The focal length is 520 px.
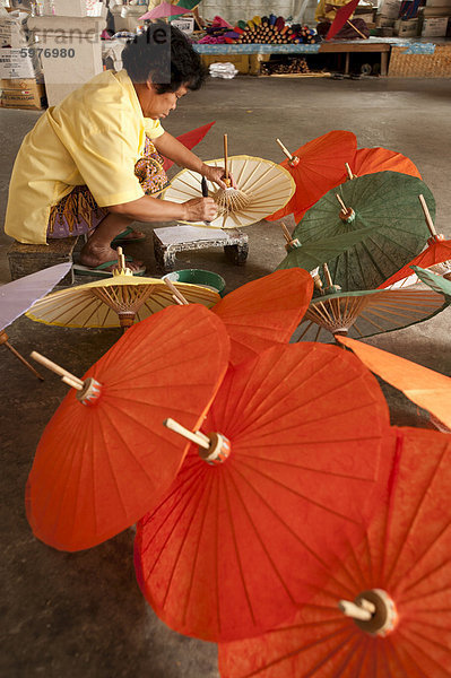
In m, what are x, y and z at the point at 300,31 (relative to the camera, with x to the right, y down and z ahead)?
(1.20, -4.97, 8.42)

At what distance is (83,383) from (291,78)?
26.7ft

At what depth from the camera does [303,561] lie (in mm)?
797

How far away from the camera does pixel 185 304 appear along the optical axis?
127 cm

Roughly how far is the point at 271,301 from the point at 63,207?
1377 mm

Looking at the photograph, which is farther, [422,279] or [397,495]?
[422,279]

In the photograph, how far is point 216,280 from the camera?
7.43 ft

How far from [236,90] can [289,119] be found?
2011 mm

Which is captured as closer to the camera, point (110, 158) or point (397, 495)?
point (397, 495)

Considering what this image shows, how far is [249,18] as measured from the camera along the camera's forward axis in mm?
10414

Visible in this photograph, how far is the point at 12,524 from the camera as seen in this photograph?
1.33 meters

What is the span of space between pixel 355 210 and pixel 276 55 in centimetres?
796

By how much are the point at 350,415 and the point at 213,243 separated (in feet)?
5.65

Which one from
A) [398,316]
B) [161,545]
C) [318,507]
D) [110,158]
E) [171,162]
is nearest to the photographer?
[318,507]

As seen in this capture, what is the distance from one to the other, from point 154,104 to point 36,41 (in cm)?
433

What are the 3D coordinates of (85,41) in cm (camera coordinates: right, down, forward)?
(-137, -291, 509)

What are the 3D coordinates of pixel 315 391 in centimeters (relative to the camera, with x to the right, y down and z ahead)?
(17, 10, 97)

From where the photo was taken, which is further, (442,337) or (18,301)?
(442,337)

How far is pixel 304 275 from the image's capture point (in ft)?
4.48

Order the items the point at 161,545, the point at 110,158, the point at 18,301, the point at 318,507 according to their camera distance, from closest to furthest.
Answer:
the point at 318,507, the point at 161,545, the point at 18,301, the point at 110,158

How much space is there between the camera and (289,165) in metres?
2.42

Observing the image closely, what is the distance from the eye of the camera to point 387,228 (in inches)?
66.2

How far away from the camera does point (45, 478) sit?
3.64 ft
